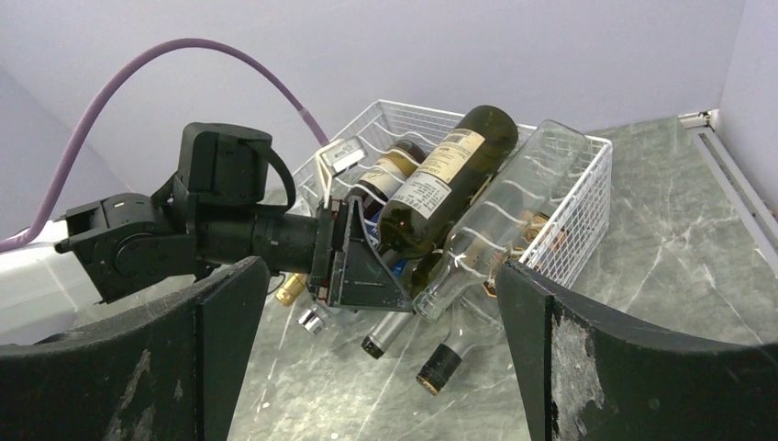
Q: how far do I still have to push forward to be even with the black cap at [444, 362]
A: ~70 mm
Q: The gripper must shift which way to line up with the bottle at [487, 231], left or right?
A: right
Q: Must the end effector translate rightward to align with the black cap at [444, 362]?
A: yep
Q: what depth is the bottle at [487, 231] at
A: ~389 mm
